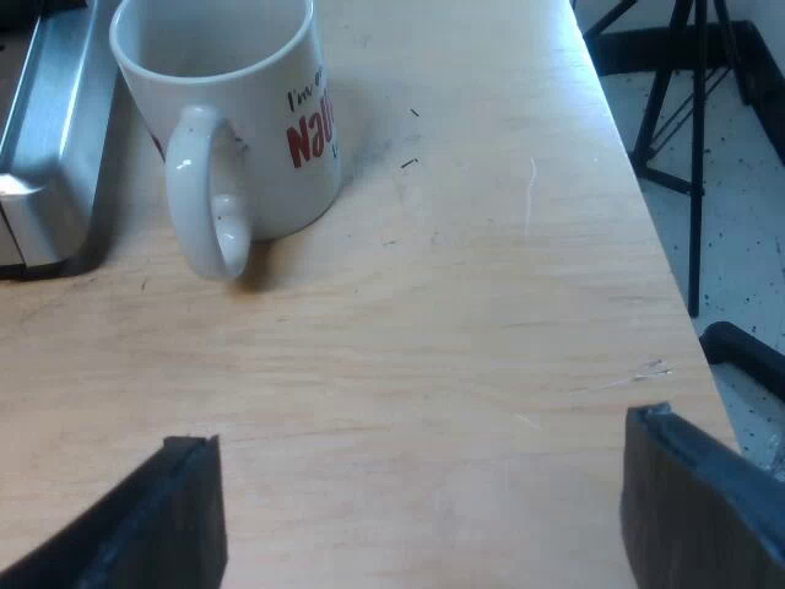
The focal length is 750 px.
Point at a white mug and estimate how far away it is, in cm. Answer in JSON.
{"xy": [233, 117], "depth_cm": 29.4}
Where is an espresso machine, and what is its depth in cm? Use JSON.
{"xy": [49, 135], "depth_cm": 33.1}
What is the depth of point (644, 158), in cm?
142.8
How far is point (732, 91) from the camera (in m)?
1.605
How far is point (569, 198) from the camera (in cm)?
36.8
